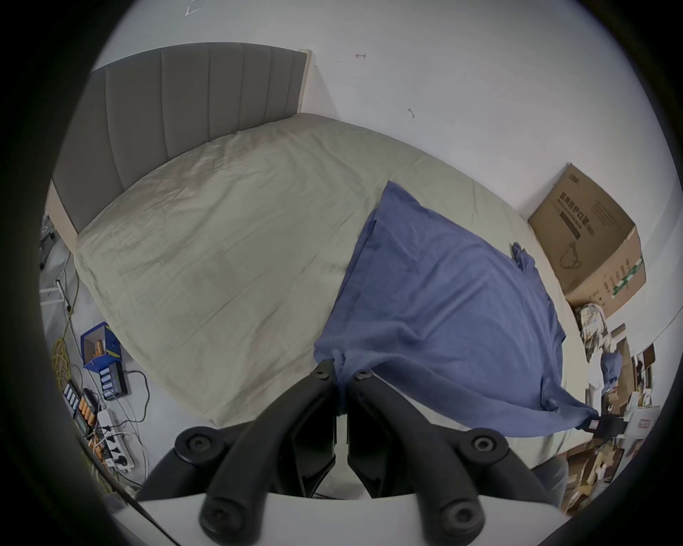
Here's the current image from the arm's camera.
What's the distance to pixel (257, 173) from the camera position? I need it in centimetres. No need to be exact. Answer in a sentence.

The distance between the lens and pixel (257, 173) is 38 cm.

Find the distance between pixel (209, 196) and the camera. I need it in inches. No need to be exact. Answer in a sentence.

Seen from the camera, pixel (209, 196) lies at a depth of 12 in.

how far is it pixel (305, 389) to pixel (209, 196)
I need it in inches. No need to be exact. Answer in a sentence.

distance from pixel (305, 389) to pixel (209, 196) is roughly 15 in

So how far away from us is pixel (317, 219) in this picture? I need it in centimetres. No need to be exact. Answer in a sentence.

From the viewpoint of this photo, pixel (317, 219) is 33 cm away.

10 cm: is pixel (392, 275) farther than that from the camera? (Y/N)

Y

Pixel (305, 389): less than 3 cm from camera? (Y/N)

N

